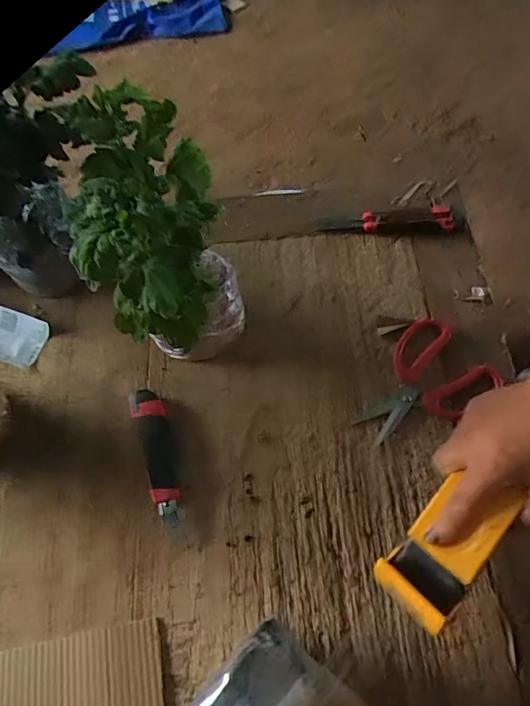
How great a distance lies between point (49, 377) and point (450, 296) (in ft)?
1.737

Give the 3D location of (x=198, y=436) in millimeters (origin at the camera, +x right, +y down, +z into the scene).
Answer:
(-78, 98, 587)

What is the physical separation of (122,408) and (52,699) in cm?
29.8

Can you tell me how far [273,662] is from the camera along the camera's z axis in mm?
407

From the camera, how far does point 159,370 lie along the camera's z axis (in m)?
0.624

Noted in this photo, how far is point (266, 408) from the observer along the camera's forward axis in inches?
23.96

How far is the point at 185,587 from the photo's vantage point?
0.521m

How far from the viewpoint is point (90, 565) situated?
1.729ft

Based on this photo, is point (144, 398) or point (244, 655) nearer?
point (244, 655)

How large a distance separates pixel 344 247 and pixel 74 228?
0.404m

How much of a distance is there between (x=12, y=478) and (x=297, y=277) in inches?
17.12

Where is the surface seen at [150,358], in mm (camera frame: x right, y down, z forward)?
(-144, 7, 626)

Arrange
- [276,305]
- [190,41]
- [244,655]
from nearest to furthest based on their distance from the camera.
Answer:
1. [244,655]
2. [276,305]
3. [190,41]

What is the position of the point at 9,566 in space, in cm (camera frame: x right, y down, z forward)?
(-27.4, 22.9, 53.2)

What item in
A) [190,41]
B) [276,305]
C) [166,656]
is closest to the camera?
[166,656]

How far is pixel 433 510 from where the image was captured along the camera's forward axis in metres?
0.404

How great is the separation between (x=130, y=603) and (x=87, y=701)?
0.093 m

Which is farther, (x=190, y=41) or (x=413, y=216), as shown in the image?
(x=190, y=41)

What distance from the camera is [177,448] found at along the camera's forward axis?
577mm

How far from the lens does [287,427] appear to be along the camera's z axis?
596mm

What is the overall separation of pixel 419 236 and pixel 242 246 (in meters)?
0.256

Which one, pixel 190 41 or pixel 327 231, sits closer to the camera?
pixel 327 231

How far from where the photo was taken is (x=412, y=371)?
0.616 metres
